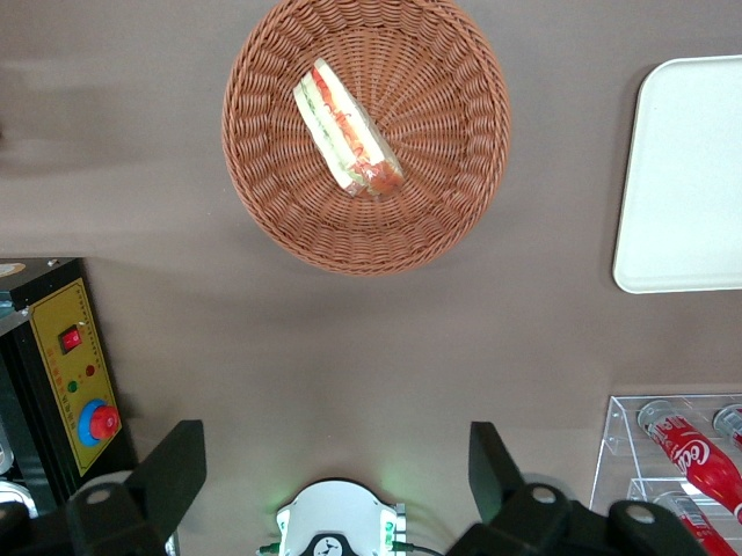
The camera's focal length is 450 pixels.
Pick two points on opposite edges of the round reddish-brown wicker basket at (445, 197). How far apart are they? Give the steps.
Actual span ~ 29.0 cm
Opposite edges: (223, 137), (509, 137)
Apparent span = 509 - 223 = 286 px
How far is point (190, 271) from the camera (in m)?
0.57
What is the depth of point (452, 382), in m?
0.62
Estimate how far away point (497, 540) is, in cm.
8.3
